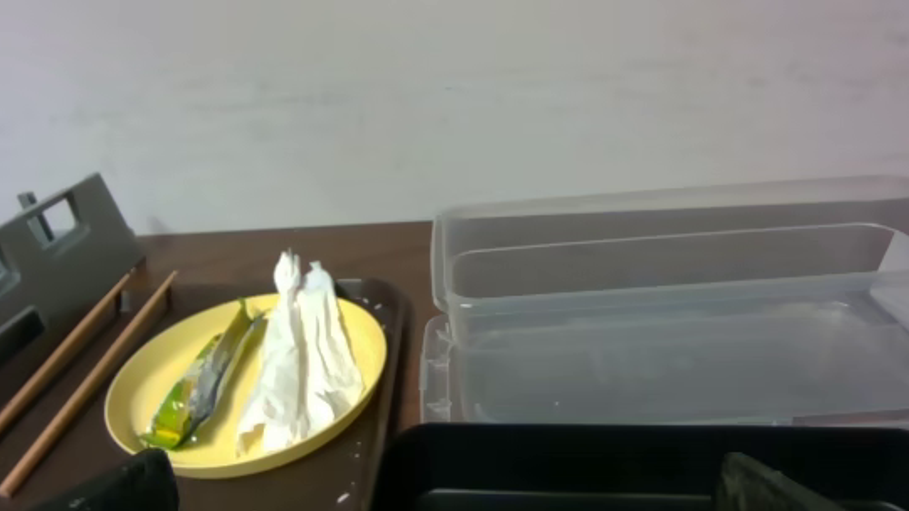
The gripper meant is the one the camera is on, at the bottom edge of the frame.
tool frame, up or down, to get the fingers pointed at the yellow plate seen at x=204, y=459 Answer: For pointing at the yellow plate seen at x=204, y=459, the required vertical shift in the end effector's frame is down.
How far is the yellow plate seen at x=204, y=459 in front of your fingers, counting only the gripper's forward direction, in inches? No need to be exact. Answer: The remaining forward travel before the fingers are even with the yellow plate seen at x=204, y=459 is 7 in.
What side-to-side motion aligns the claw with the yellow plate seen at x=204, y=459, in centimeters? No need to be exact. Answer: Measured left/right from the fingertips, the yellow plate seen at x=204, y=459 sits 14 cm left.
